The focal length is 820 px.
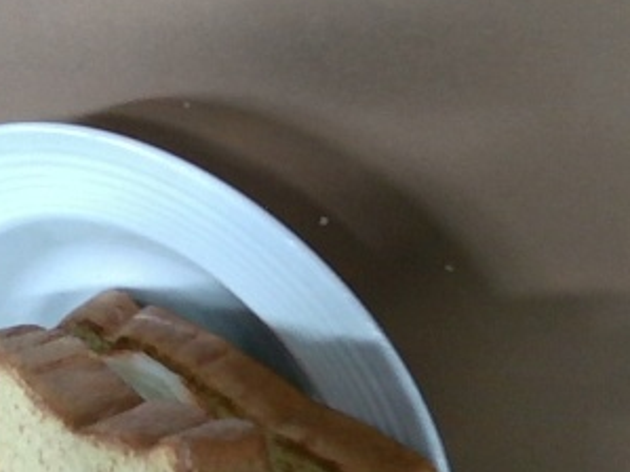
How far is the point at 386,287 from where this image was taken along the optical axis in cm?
22.9

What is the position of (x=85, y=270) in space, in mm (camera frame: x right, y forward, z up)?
(-73, 253, -11)

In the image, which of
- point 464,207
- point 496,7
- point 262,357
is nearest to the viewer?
point 496,7

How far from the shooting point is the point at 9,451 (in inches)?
7.68

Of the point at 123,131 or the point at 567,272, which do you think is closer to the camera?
the point at 567,272

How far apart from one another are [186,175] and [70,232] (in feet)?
0.193

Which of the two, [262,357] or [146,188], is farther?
[262,357]

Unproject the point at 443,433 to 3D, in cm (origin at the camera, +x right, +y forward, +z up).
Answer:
(3.7, 24.1, -5.7)

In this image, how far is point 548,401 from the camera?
8.79 inches

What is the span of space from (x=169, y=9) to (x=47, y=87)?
0.177 ft

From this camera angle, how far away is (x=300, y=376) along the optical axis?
0.219 meters

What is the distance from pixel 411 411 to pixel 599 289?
5.5 centimetres

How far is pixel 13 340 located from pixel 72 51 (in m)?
0.090

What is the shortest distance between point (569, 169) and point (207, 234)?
8.9cm

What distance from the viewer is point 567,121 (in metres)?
0.193

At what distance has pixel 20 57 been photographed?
248 millimetres

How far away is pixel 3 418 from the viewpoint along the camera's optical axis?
0.640 feet

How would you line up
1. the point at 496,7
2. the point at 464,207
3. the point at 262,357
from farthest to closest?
the point at 262,357, the point at 464,207, the point at 496,7

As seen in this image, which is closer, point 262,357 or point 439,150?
point 439,150

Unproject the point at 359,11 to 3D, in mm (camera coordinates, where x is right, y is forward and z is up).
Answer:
(10, 202, 55)

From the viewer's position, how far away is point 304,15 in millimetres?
207

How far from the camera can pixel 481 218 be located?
0.690 ft

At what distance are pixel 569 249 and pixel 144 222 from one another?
10.8 cm
